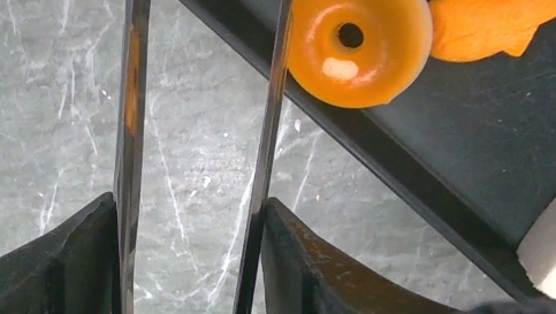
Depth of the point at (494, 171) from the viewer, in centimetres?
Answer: 27.6 centimetres.
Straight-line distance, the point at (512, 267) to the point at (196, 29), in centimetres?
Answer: 21.0 centimetres.
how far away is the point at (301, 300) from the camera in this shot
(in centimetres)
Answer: 8.6 centimetres.
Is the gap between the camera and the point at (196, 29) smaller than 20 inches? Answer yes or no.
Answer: Yes.
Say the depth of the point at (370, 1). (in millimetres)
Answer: 219 millimetres.
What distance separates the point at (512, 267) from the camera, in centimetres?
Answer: 27.6 centimetres.
